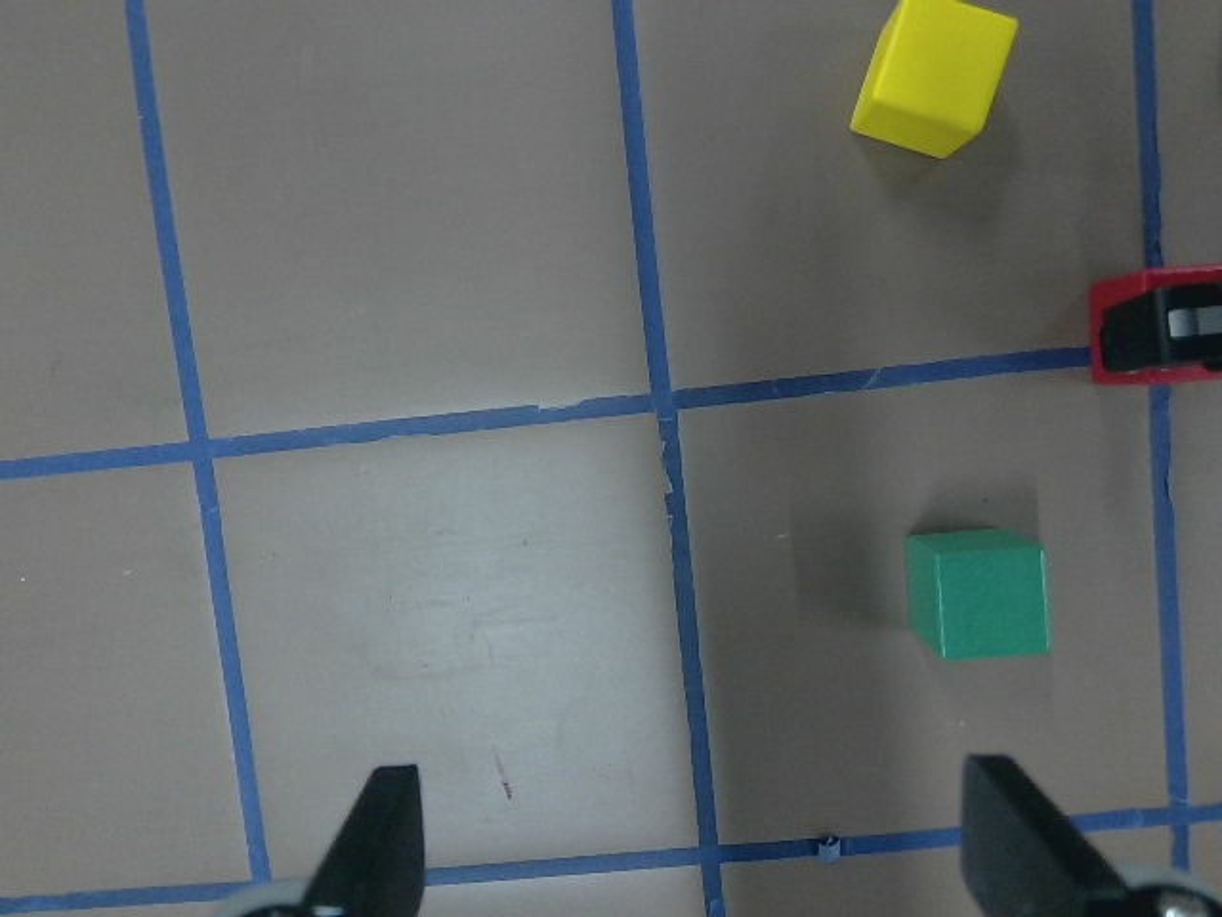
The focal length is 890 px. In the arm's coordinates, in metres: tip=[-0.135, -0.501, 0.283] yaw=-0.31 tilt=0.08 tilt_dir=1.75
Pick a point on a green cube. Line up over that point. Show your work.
Green cube: pixel (978, 583)
Where the gripper would land: (666, 547)
Gap right in the picture ≈ 0.140 m
Gap up in the picture ≈ -0.012 m
Picture right, in the arm's axes = (cos(yaw), sin(yaw)) = (cos(-0.31), sin(-0.31)) = (0.952, -0.305)
Picture up, in the arm's axes = (-sin(yaw), cos(yaw)) = (0.305, 0.952)
Move = gap right × picture right + gap up × picture up = 0.140 × (0.952, -0.305) + (-0.012) × (0.305, 0.952) = (0.130, -0.054) m
New position = tip + move = (-0.135, -0.501) + (0.130, -0.054) = (-0.005, -0.555) m
Length of the move = √(0.130² + (-0.054)²) = 0.141 m
Lined up before moving (within 0.02 m)? 0.141 ≥ 0.02, so no
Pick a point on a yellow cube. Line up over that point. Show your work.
Yellow cube: pixel (944, 48)
Where the gripper would land: (666, 547)
Gap right in the picture ≈ 0.123 m
Gap up in the picture ≈ 0.220 m
Picture right, in the arm's axes = (cos(yaw), sin(yaw)) = (cos(-0.31), sin(-0.31)) = (0.952, -0.305)
Picture up, in the arm's axes = (-sin(yaw), cos(yaw)) = (0.305, 0.952)
Move = gap right × picture right + gap up × picture up = 0.123 × (0.952, -0.305) + 0.220 × (0.305, 0.952) = (0.184, 0.172) m
New position = tip + move = (-0.135, -0.501) + (0.184, 0.172) = (0.049, -0.329) m
Length of the move = √(0.184² + 0.172²) = 0.252 m
Lined up before moving (within 0.02 m)? 0.252 ≥ 0.02, so no
